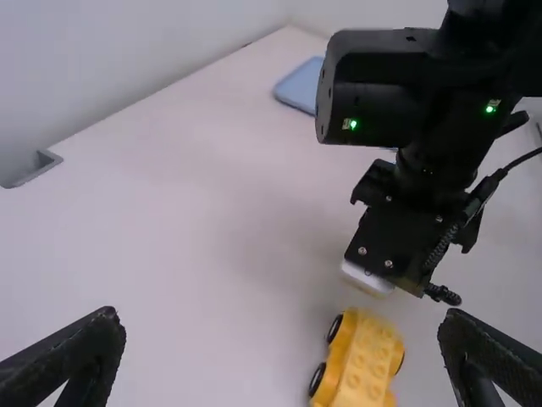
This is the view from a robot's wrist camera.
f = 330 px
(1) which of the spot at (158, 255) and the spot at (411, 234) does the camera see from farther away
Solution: spot at (158, 255)
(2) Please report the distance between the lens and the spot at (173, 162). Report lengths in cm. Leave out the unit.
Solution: 41.6
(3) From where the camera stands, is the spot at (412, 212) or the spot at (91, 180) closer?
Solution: spot at (412, 212)
